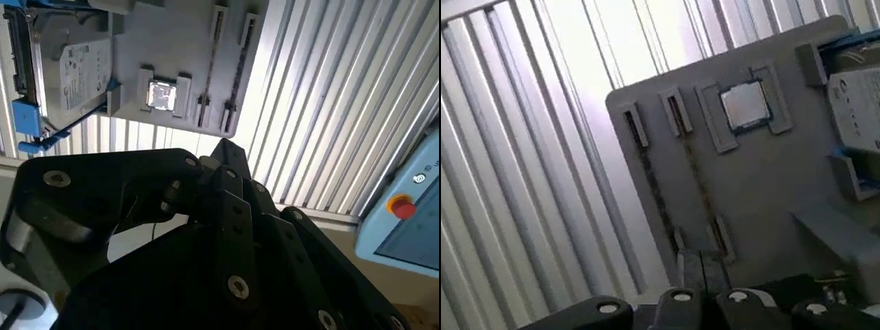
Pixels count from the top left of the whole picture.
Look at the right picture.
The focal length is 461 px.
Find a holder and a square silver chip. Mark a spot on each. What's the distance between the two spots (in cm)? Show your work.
Holder: at (758, 195), depth ≈ 37.9 cm
Square silver chip: at (743, 105), depth ≈ 36.0 cm
Offset across the image ≈ 7.5 cm
Depth offset = 37.9 − 36.0 = 1.9 cm
Straight-line distance = √(offset across the image² + depth offset²) = √(7.5² + 1.9²) = 7.7 cm
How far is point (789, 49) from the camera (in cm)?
36.7
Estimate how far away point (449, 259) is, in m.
0.390
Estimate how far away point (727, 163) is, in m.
0.376
